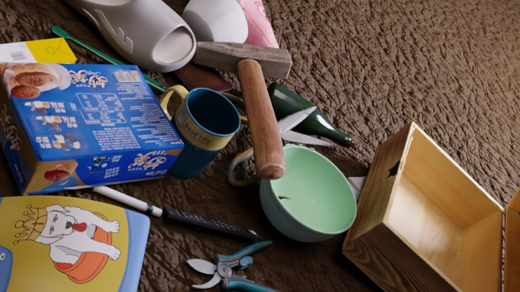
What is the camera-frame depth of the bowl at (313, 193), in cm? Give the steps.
Edges: (304, 146), (304, 242)
Actual span across the line of sight ≈ 14.0 cm
Apparent span = 242 − 146 = 96 px
Focal length ≈ 660 px
Distance from the camera = focal length × actual span ÷ apparent span = 660 × 14.0 ÷ 96 = 96.2 cm
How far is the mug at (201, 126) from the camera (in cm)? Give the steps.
Edges: (183, 85), (183, 178)
Actual span across the line of sight ≈ 12.9 cm
Apparent span = 178 − 85 = 93 px
Distance from the camera = focal length × actual span ÷ apparent span = 660 × 12.9 ÷ 93 = 91.5 cm
